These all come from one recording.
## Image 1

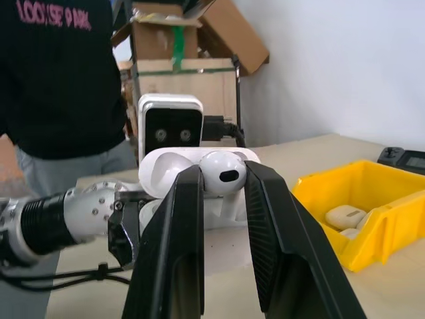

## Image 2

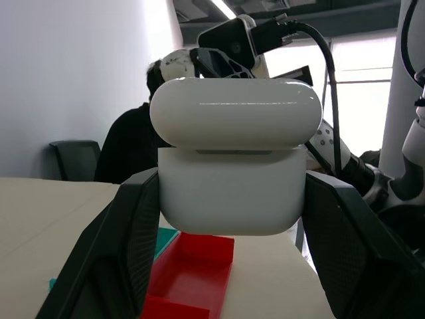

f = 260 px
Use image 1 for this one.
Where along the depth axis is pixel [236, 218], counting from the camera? 110 millimeters
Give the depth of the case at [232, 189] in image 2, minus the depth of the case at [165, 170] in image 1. -23 millimeters
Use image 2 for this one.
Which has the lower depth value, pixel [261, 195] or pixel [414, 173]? Pixel [261, 195]
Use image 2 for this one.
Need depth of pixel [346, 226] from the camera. 65 millimeters
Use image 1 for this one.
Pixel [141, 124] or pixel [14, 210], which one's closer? Pixel [141, 124]
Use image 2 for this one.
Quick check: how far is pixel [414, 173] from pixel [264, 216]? 307 millimeters
